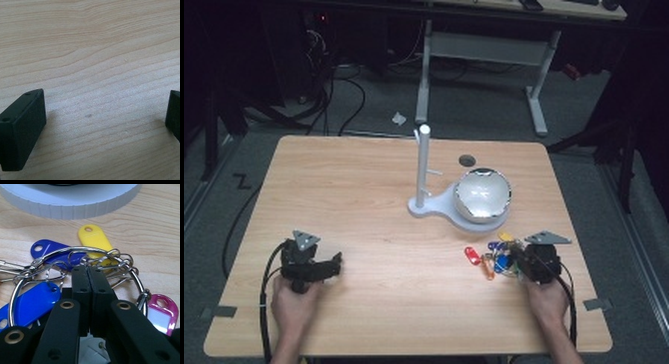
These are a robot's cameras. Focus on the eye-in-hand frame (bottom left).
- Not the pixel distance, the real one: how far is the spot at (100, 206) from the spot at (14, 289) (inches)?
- About 3.9 in.
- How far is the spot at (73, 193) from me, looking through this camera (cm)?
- About 14.4 cm.
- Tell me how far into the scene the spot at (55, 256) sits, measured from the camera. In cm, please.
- About 12.7 cm.
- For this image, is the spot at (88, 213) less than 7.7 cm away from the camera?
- No.
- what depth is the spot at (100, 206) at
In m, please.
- About 0.145 m.
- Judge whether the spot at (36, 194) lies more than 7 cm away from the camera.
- Yes.
